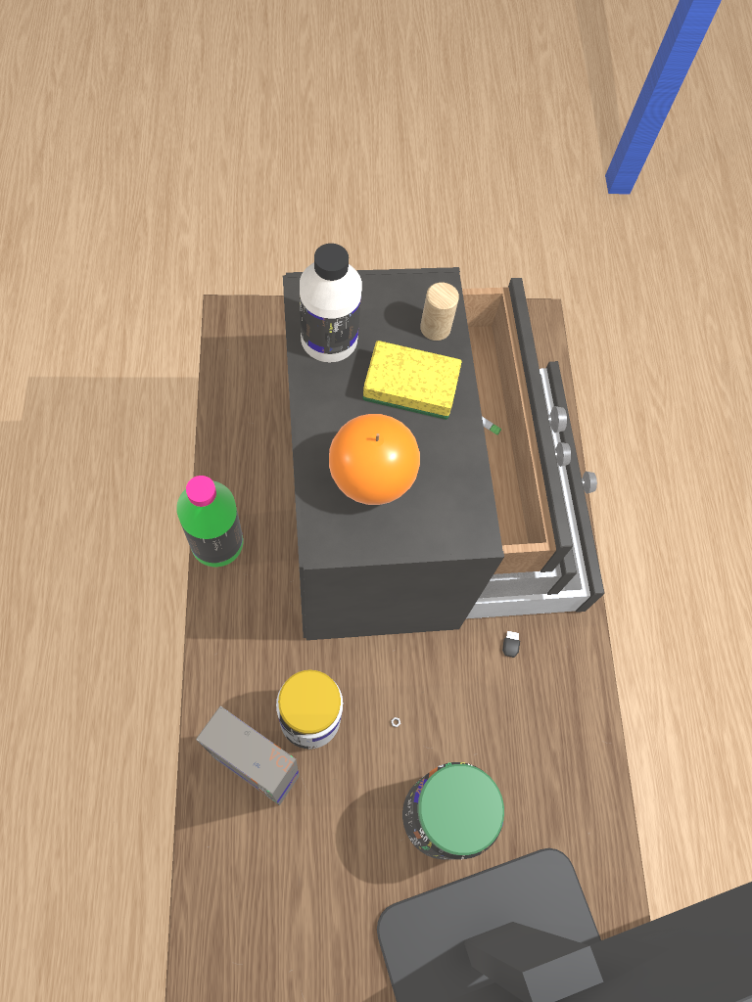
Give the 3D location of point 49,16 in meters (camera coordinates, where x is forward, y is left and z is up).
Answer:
(2.286, 0.881, 1.309)

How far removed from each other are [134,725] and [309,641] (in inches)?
29.37

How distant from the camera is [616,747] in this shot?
96.7cm

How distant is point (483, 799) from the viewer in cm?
80.5

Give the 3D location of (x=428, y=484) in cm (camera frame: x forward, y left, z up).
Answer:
(79.1, -4.9, 1.5)

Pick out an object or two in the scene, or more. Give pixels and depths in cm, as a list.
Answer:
- box [250, 754]: 77.1 cm

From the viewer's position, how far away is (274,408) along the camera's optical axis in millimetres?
1108

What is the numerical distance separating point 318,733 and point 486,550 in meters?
0.261

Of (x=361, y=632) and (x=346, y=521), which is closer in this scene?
(x=346, y=521)

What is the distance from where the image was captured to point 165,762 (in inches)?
61.47

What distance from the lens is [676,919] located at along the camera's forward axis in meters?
0.755

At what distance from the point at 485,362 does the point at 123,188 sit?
1.482 meters

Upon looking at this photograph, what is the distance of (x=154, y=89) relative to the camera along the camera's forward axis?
2208 millimetres

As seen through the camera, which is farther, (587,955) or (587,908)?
(587,908)

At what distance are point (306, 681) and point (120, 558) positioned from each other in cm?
96.2

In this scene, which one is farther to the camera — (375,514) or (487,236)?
(487,236)

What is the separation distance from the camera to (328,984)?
855 mm

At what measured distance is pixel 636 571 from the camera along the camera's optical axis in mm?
1770
